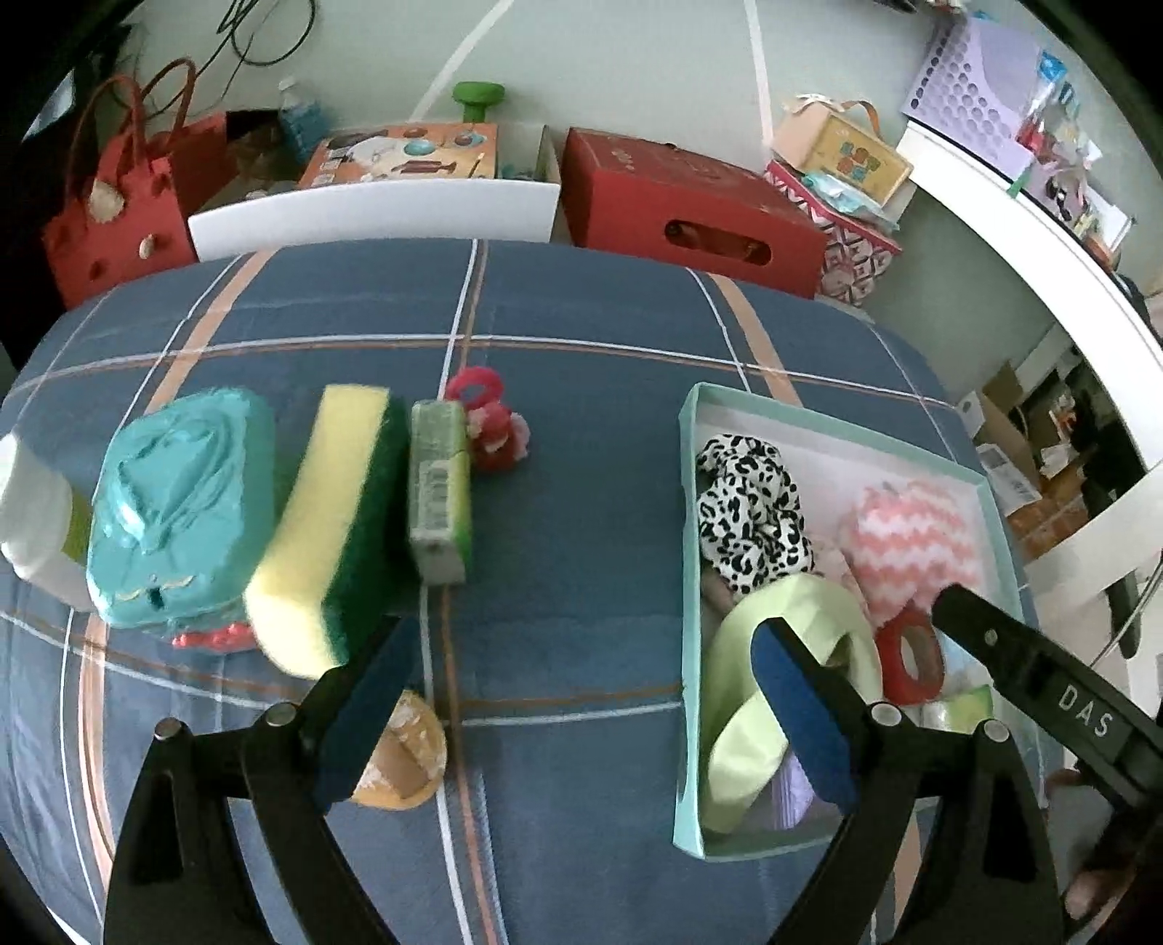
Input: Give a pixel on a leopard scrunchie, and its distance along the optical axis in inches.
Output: (749, 509), 7 inches
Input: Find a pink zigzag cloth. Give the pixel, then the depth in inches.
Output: (909, 539), 7 inches
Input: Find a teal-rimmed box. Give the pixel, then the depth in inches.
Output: (687, 509), 8 inches
